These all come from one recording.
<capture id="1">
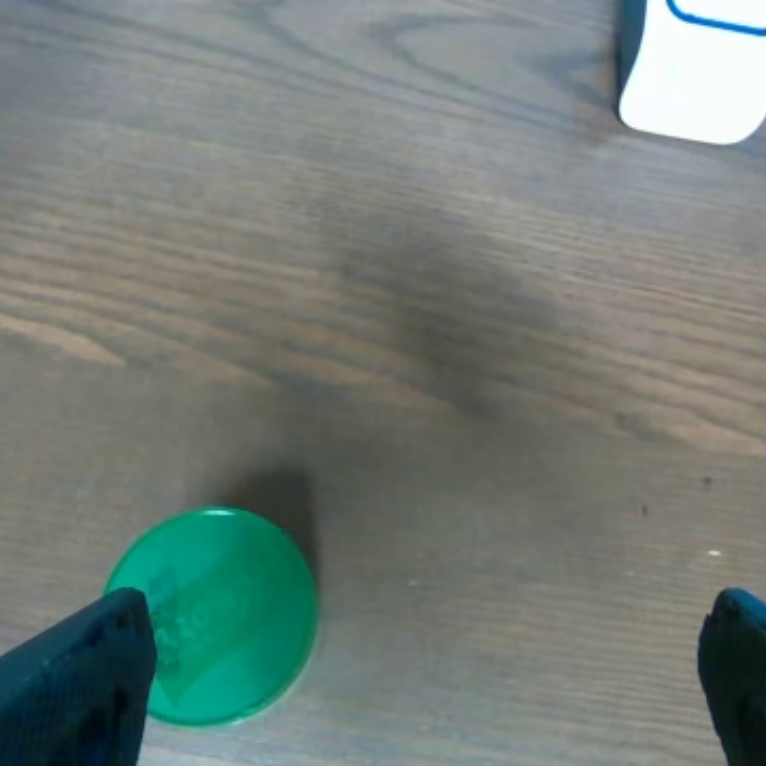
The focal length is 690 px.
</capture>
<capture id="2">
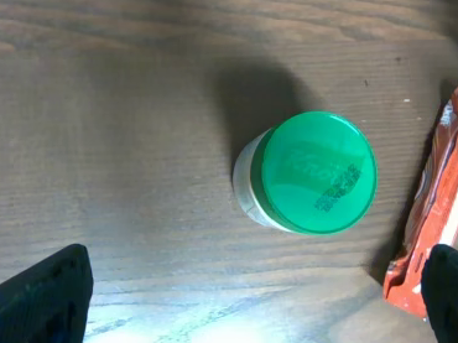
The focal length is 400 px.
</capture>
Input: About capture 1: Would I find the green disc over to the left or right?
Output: left
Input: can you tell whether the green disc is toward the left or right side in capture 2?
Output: right
